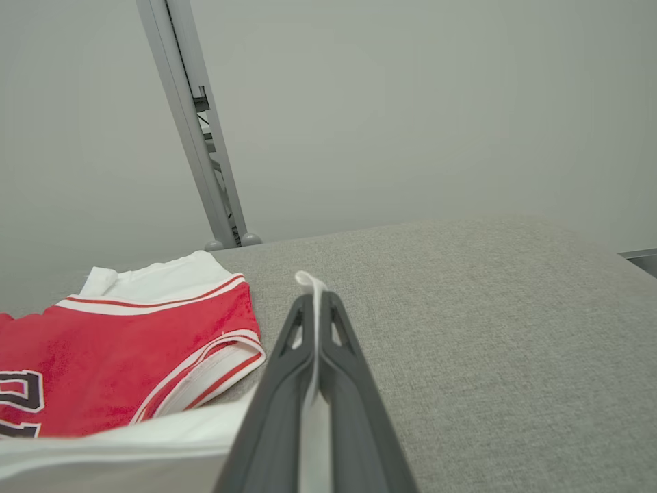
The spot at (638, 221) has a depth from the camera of 0.78 m.
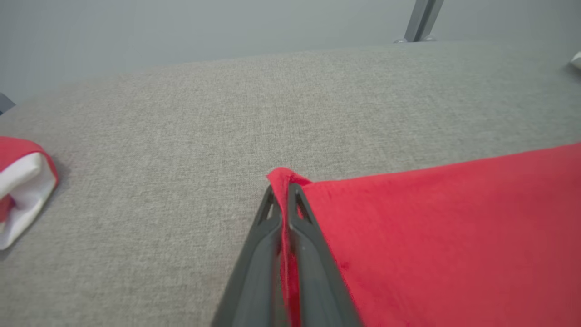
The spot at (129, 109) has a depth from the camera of 0.18 m.
